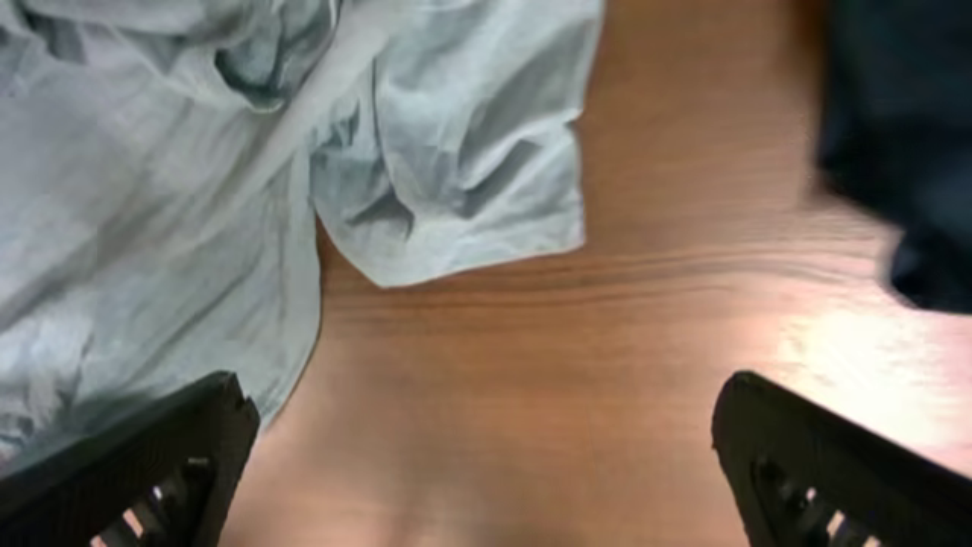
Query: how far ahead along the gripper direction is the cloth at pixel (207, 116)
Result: 7.7 inches forward.
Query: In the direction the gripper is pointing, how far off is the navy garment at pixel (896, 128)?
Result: 3.8 inches.
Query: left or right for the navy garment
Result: The answer is right.
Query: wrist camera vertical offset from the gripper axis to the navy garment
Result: Offset is 1.9 inches up.
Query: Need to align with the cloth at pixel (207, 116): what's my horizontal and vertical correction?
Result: That's 5.7 inches to the left and 1.5 inches up.
